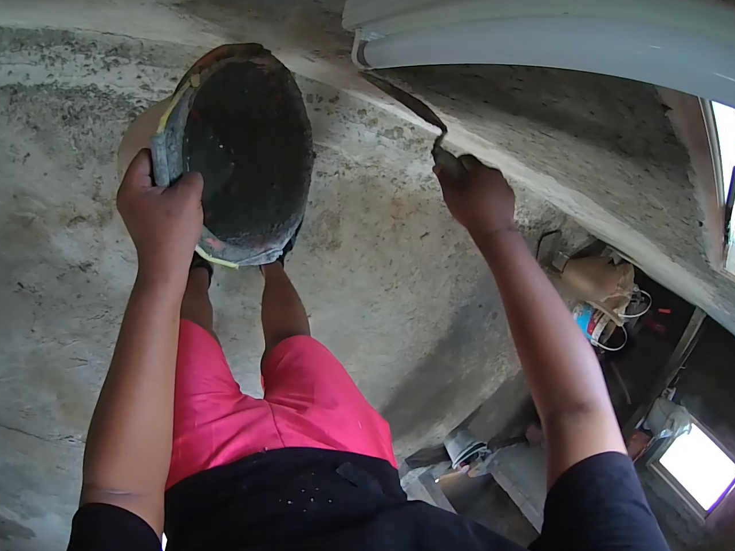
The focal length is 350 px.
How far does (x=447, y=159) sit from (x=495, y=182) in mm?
82

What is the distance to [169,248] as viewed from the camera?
0.866 feet

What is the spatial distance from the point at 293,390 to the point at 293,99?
479mm

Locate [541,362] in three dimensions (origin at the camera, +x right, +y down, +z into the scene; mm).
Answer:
(195, 95, 351)

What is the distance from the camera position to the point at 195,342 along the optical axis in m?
0.581

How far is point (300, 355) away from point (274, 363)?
5.8 cm

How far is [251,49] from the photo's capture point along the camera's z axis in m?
0.338

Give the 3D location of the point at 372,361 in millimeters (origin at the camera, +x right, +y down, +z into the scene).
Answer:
(26, 388, 1569)

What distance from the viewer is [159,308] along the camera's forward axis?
0.864ft

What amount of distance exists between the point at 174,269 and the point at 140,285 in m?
0.036

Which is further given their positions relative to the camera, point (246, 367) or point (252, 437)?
point (246, 367)

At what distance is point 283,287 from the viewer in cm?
96.0

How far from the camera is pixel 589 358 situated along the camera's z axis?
1.084 ft

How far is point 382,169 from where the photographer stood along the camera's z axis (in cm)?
118.8

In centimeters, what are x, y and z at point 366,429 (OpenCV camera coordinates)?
(0.2, 25.3, 54.3)

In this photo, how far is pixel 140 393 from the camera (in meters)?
0.247

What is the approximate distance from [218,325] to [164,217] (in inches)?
42.05

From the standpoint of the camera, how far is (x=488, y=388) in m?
2.202

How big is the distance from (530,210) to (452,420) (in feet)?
4.634
